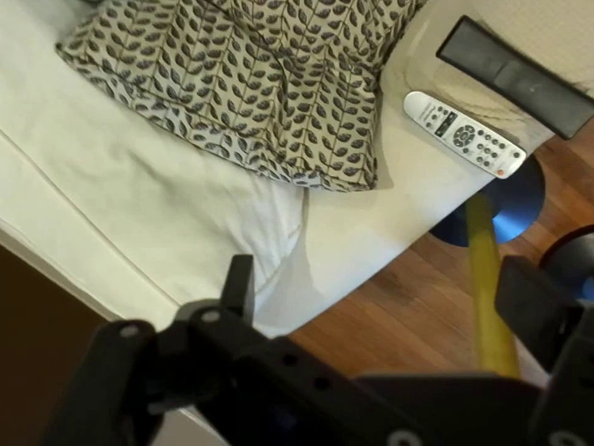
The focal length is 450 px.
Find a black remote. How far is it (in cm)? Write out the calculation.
Pixel: (516, 79)
Edges: (448, 34), (585, 123)
Span in pixels = √((585 - 448)² + (123 - 34)²) = 163 px
Actual span ≈ 18.7 cm
Depth = focal length × actual span / span in pixels = 450 × 18.7 / 163 = 51.6 cm
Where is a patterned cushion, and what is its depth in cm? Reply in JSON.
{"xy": [260, 80], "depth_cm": 64.1}
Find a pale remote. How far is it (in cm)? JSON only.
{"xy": [464, 135], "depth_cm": 57.0}
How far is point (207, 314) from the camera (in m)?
0.115
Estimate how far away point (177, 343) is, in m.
0.113
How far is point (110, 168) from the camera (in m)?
0.618
